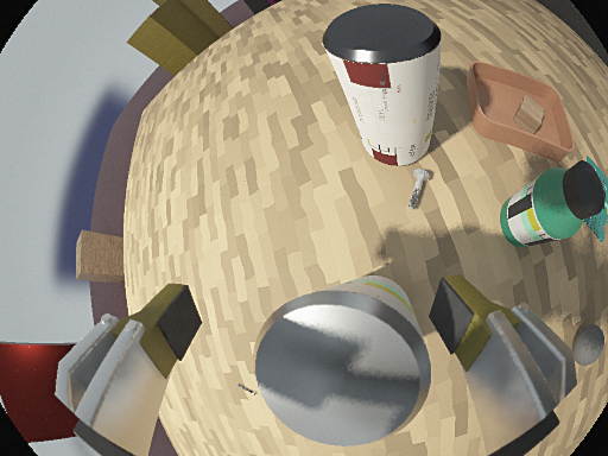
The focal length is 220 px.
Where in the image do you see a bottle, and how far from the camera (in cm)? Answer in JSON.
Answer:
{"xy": [536, 207], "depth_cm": 7.9}

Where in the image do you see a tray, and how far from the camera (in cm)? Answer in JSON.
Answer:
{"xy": [506, 107], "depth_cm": 13.2}

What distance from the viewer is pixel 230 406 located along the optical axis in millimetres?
205

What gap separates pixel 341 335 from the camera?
0.195 ft

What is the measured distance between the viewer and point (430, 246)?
0.157 m

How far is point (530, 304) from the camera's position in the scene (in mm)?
107

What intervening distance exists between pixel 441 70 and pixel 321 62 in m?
0.157

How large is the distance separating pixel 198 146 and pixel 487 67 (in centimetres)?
40.7

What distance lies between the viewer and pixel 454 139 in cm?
15.9

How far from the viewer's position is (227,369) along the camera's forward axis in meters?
0.215

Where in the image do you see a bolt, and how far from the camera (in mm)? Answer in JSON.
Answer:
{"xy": [420, 177], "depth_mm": 159}

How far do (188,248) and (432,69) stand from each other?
31.8 centimetres

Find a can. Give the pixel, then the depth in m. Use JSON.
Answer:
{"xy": [344, 362], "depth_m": 0.057}

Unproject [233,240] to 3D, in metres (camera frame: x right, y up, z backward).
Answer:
(-0.080, -0.014, -0.239)

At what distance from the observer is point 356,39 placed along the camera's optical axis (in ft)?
0.249

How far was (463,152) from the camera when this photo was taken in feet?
0.504

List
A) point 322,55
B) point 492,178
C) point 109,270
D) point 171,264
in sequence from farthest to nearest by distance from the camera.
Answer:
1. point 109,270
2. point 171,264
3. point 322,55
4. point 492,178

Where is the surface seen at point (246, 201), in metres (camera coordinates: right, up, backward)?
(-0.065, 0.030, -0.241)

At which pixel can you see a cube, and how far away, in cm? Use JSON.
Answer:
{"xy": [521, 118], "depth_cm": 11.4}

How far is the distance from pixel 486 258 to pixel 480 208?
0.139 feet

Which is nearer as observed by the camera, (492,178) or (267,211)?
(492,178)

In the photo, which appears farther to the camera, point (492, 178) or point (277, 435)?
point (277, 435)
